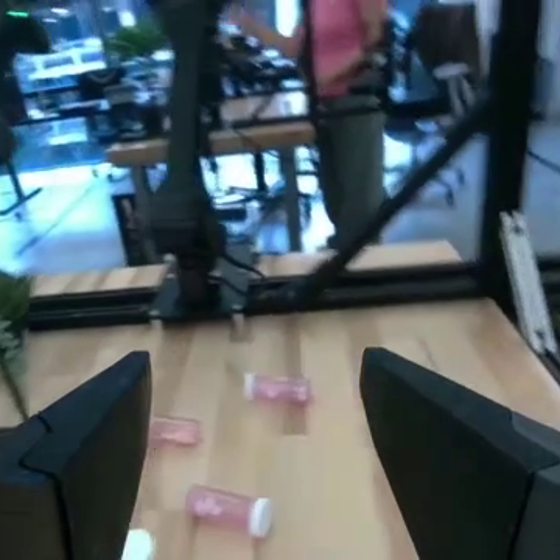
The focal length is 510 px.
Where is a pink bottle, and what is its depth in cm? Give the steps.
Pixel: (223, 507)
Edges: (187, 504), (271, 520)
Size in the image = sqrt((271 - 187)^2 + (520 - 504)^2) = 86 px
Real size: about 6.5 cm
Depth = focal length * real size / size in the image = 510 * 6.5 / 86 = 38.5 cm
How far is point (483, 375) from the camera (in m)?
0.490
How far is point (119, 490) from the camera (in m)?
0.083
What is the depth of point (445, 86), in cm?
323.4
